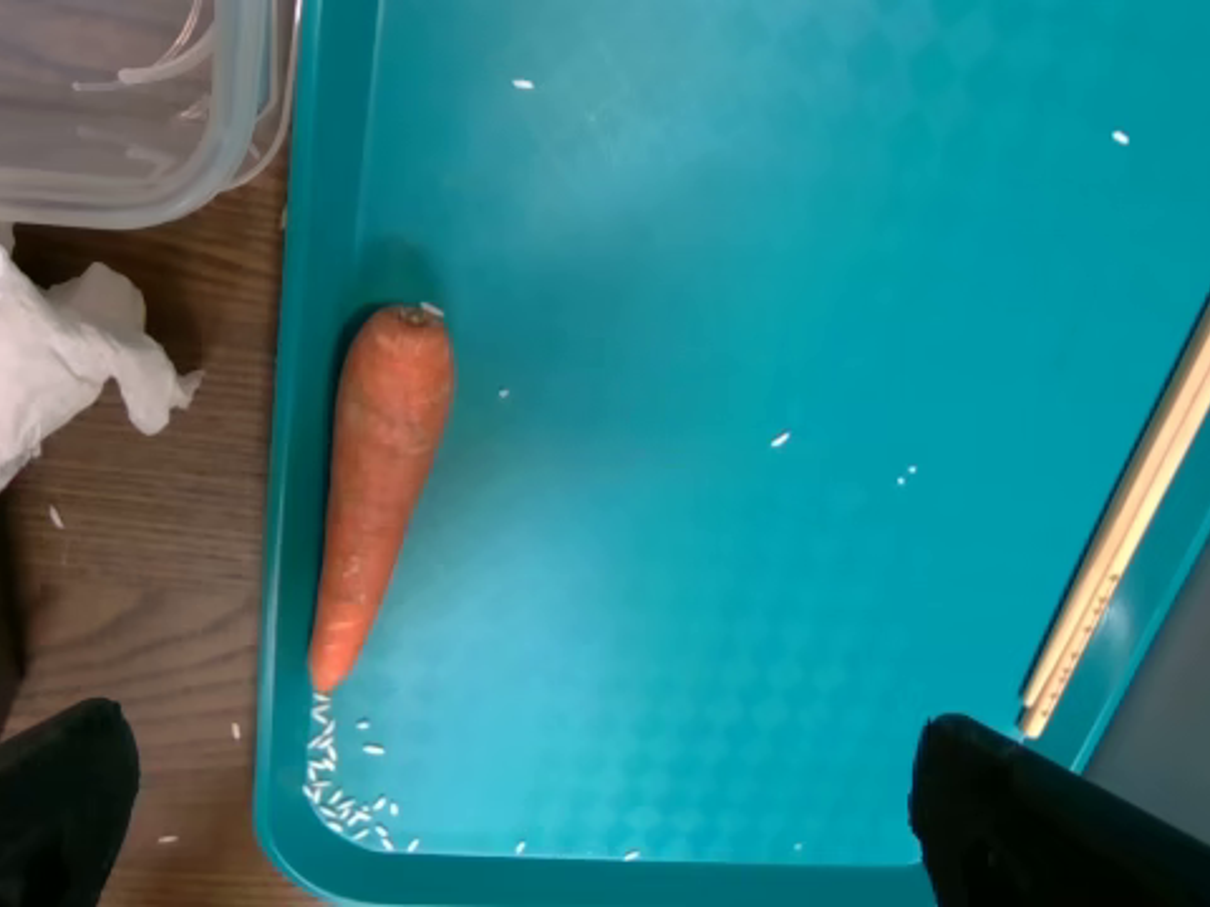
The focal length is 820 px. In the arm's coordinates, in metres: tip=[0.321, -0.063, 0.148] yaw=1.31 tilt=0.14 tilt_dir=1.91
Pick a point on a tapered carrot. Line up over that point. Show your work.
Tapered carrot: at (399, 379)
Where the gripper would land: (461, 377)
Gap right in the picture ≈ -0.017 m
Gap up in the picture ≈ 0.008 m
Picture right, in the arm's axes = (cos(yaw), sin(yaw)) = (cos(1.31), sin(1.31)) = (0.258, 0.966)
Picture up, in the arm's axes = (-sin(yaw), cos(yaw)) = (-0.966, 0.258)
Move = gap right × picture right + gap up × picture up = -0.017 × (0.258, 0.966) + 0.008 × (-0.966, 0.258) = (-0.012, -0.014) m
New position = tip + move = (0.321, -0.063) + (-0.012, -0.014) = (0.309, -0.077) m
Distance to move = √((-0.012)² + (-0.014)²) = 0.018 m
Lined up before the move (within 0.02 m)? 0.018 < 0.02, so yes
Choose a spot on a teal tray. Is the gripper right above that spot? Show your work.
Teal tray: at (812, 238)
Where the gripper would land: (461, 377)
Gap right in the picture ≈ 0.100 m
Gap up in the picture ≈ 0.040 m
Picture right, in the arm's axes = (cos(yaw), sin(yaw)) = (cos(1.31), sin(1.31)) = (0.258, 0.966)
Picture up, in the arm's axes = (-sin(yaw), cos(yaw)) = (-0.966, 0.258)
Move = gap right × picture right + gap up × picture up = 0.100 × (0.258, 0.966) + 0.040 × (-0.966, 0.258) = (-0.013, 0.107) m
New position = tip + move = (0.321, -0.063) + (-0.013, 0.107) = (0.308, 0.044) m
Distance to move = √((-0.013)² + 0.107²) = 0.108 m
Lined up (within 0.02 m)? 0.108 ≥ 0.02, so no
